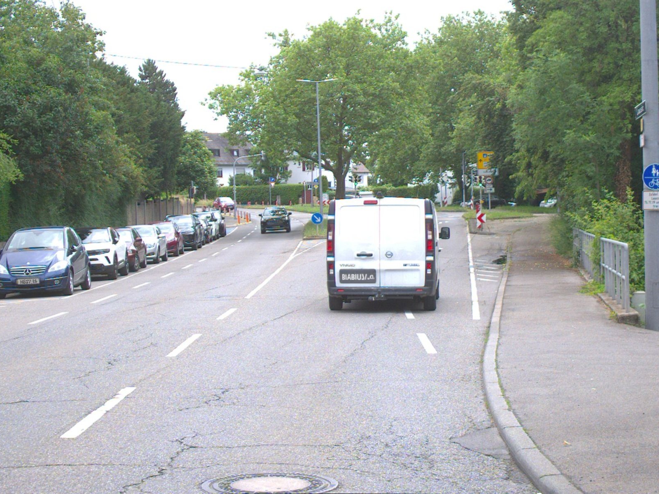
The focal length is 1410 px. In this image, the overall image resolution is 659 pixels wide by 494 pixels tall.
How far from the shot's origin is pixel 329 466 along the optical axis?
336 inches

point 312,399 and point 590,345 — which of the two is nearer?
point 312,399

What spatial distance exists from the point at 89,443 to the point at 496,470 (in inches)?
103

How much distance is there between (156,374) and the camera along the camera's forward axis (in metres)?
13.5

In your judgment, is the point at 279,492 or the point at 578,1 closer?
the point at 279,492

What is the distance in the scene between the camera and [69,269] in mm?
31758

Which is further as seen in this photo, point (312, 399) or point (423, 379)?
point (423, 379)

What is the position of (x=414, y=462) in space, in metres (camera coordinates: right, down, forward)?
(0.54, 1.36, 8.97)

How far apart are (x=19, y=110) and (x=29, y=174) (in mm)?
1948

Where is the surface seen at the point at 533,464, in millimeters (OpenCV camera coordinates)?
(1238, 1306, 8554)

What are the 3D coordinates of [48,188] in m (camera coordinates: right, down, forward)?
(-8.57, -1.76, 42.97)

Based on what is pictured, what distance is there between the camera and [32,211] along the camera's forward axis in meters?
43.5

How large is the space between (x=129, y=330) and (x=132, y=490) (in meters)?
11.8

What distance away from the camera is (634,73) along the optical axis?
3639 cm

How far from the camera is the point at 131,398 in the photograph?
460 inches

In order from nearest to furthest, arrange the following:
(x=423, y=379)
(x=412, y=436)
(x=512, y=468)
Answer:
(x=512, y=468) → (x=412, y=436) → (x=423, y=379)

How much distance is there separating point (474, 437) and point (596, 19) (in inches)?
1163

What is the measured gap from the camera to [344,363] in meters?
15.0

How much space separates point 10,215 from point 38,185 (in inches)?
109

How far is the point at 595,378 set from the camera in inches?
514

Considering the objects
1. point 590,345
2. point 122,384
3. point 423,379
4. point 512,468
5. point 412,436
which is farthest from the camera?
point 590,345

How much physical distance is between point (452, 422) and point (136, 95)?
5836cm

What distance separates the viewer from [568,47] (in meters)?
36.8
